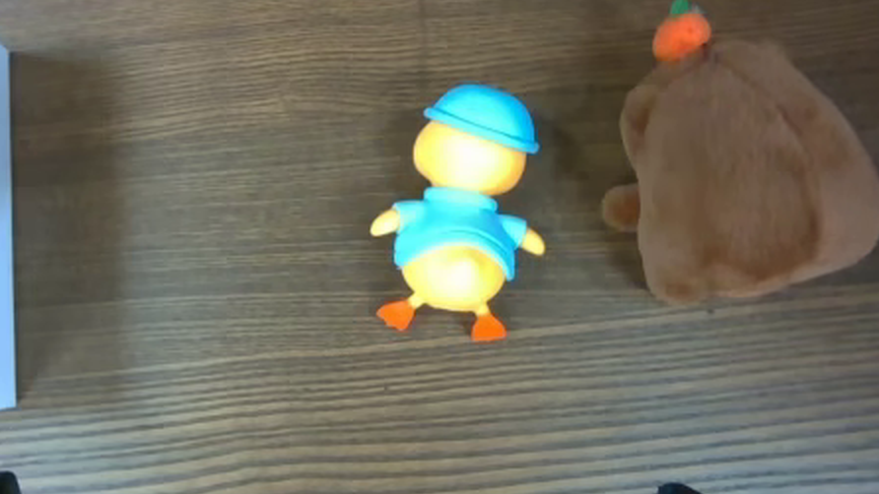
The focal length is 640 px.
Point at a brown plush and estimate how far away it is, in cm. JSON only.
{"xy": [747, 168], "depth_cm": 24.2}
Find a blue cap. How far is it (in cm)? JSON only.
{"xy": [483, 115], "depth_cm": 27.8}
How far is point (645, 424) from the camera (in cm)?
31.1
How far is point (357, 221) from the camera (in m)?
0.325
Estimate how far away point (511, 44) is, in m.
0.330
